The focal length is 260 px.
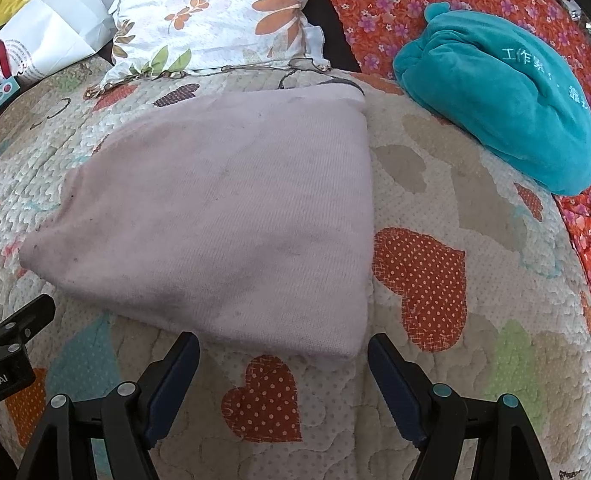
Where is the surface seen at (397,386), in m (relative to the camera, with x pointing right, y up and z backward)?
(0.037, -0.051, -0.078)

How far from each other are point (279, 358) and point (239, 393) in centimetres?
2.7

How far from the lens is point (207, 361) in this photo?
0.385 ft

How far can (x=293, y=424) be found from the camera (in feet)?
0.34

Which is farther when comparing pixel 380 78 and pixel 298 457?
pixel 380 78

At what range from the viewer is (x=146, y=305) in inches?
4.09

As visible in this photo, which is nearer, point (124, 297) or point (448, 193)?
point (124, 297)

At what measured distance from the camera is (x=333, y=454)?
9.4 cm

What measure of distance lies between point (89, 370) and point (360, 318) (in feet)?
0.50

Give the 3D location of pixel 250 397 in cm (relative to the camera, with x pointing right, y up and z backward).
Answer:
(-2.1, -7.6, -10.8)

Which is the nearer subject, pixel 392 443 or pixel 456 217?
pixel 392 443

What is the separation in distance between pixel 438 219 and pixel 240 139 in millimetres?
166

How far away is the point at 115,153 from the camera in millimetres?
142

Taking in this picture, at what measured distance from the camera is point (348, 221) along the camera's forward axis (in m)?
0.12

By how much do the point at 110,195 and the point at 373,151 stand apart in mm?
224

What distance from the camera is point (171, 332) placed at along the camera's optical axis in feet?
0.41

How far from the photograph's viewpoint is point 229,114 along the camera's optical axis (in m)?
0.18

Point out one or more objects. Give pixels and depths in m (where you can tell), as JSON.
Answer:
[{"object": "heart-patterned quilt", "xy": [437, 305], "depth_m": 0.150}, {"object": "teal plush", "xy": [501, 99]}]
